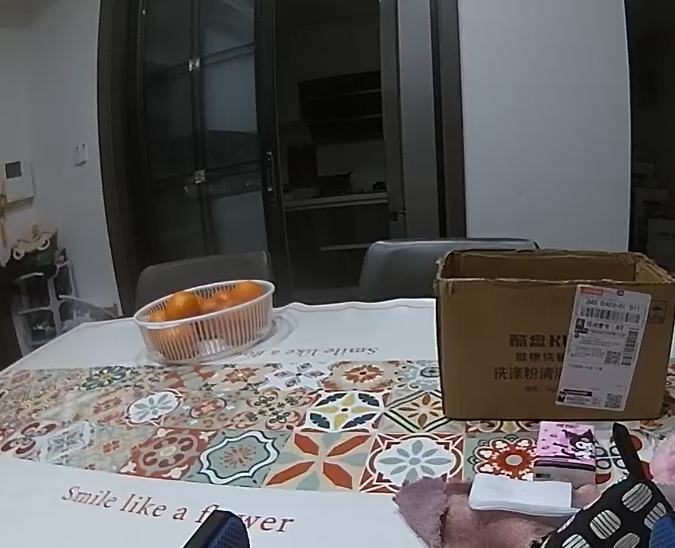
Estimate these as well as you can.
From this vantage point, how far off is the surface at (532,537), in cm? 24.7 cm
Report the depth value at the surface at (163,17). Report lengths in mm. 1898 mm
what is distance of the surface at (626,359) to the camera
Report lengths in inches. 15.5 in
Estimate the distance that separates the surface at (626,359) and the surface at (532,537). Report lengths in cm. 22.8 cm
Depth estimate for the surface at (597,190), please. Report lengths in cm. 148.4 cm
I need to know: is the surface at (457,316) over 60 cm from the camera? Nope
